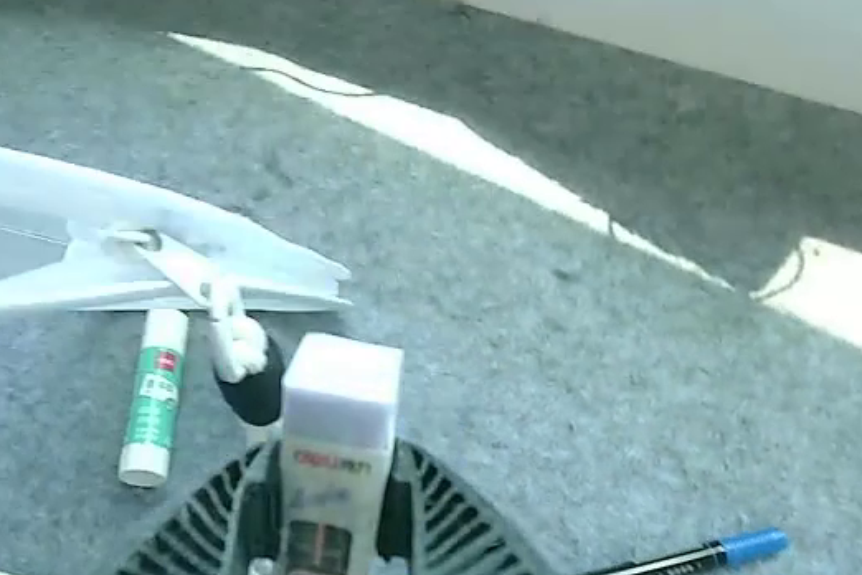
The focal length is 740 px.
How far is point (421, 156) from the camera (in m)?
0.414
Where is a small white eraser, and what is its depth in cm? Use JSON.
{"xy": [342, 380], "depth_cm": 11.4}
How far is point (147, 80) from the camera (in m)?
0.463
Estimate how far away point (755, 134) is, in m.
0.407
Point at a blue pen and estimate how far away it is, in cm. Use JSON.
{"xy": [732, 552], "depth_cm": 28.2}
